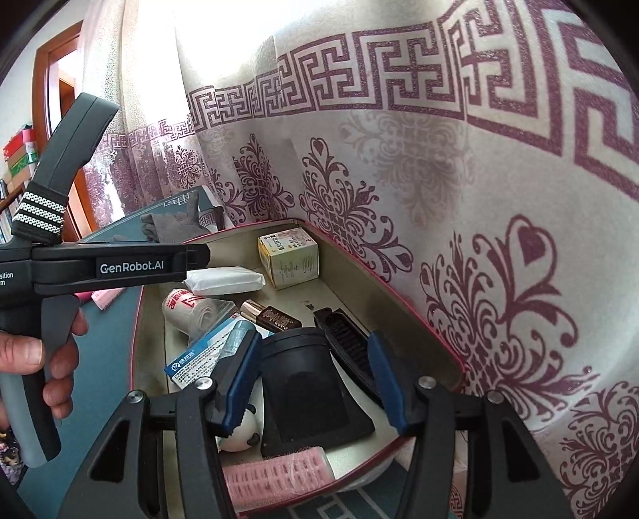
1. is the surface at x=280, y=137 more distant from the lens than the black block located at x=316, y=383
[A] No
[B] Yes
B
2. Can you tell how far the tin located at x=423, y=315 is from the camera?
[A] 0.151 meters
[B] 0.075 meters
A
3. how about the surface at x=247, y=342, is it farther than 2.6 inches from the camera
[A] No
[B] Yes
B
